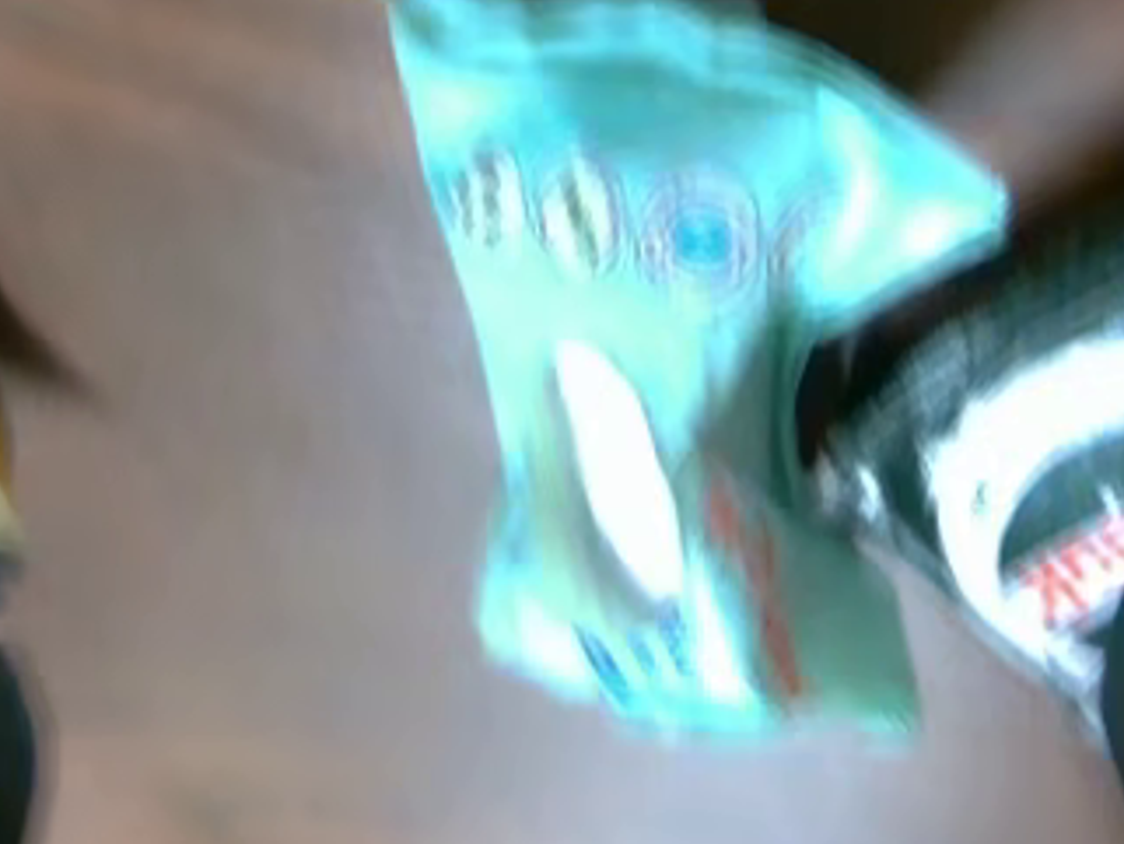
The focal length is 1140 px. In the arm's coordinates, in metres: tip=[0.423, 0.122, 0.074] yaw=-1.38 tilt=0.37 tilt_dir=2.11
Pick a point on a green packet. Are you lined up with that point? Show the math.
Green packet: at (695, 190)
Going straight down, the gripper lands at: (675, 384)
Gap right in the image ≈ 0.000 m
Gap up in the image ≈ 0.023 m
Image right, in the arm's axes = (cos(yaw), sin(yaw)) = (cos(-1.38), sin(-1.38)) = (0.190, -0.982)
Image up, in the arm's axes = (-sin(yaw), cos(yaw)) = (0.982, 0.190)
Move = gap right × image right + gap up × image up = 0.000 × (0.190, -0.982) + 0.023 × (0.982, 0.190) = (0.023, 0.004) m
New position = tip + move = (0.423, 0.122) + (0.023, 0.004) = (0.446, 0.126) m
Distance to move = √(0.023² + 0.004²) = 0.023 m
Lined up (within 0.02 m)? 0.023 ≥ 0.02, so no
